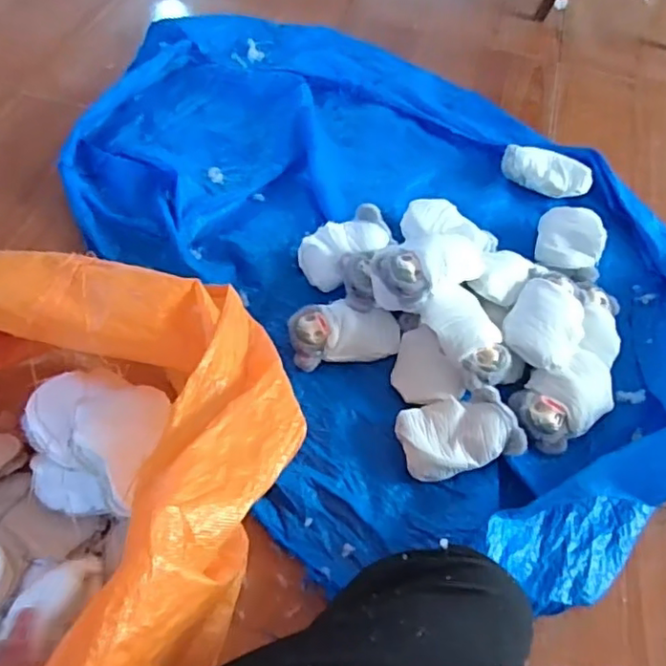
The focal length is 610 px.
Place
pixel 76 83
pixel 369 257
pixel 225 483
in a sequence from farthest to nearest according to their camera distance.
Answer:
1. pixel 76 83
2. pixel 369 257
3. pixel 225 483

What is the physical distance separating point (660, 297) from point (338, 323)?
60.6 cm

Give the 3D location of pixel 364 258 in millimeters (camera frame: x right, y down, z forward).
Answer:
(55, -129, 1053)

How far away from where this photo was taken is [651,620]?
81.2cm

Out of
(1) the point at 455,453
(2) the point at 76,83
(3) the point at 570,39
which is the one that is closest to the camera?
(1) the point at 455,453

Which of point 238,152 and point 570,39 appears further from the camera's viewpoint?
point 570,39

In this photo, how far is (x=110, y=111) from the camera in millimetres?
1321

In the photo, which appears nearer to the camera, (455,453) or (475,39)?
(455,453)

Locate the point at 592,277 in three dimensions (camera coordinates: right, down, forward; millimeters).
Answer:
(472, -101, 1094)

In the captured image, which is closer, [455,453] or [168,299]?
[168,299]

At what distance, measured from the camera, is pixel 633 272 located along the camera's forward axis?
115.4 centimetres

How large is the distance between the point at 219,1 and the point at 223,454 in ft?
4.815

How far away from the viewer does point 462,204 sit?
1240 mm

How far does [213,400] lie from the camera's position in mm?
690

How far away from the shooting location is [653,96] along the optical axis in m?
1.556

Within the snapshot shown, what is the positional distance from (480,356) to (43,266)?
0.609m

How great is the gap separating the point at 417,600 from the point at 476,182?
0.947 m

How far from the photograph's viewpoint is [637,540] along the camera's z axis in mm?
856

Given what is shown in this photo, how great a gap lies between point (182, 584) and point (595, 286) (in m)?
0.890

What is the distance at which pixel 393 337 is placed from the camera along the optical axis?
3.351ft

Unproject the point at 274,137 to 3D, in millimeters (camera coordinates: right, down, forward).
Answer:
(-127, -428, 1330)

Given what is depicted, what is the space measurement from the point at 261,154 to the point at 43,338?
0.708 metres

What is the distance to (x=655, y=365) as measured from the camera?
102.7 cm
